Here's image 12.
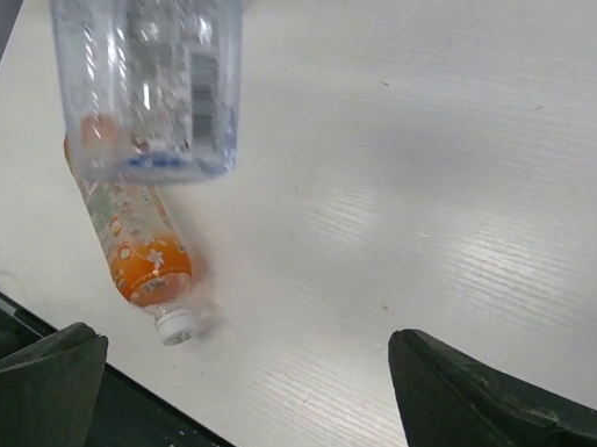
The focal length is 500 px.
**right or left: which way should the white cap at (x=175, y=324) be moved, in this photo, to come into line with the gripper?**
right

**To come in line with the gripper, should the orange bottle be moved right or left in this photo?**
right

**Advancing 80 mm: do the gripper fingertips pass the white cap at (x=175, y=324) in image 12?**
nope

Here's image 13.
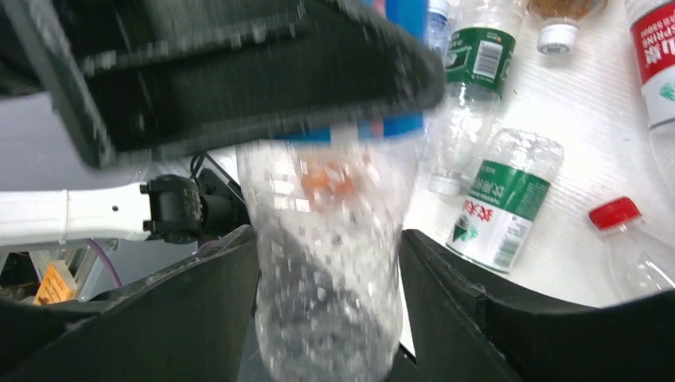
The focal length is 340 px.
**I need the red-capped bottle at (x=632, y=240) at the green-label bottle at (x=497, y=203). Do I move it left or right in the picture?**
left

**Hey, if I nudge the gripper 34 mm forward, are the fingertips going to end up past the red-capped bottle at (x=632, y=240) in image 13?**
nope

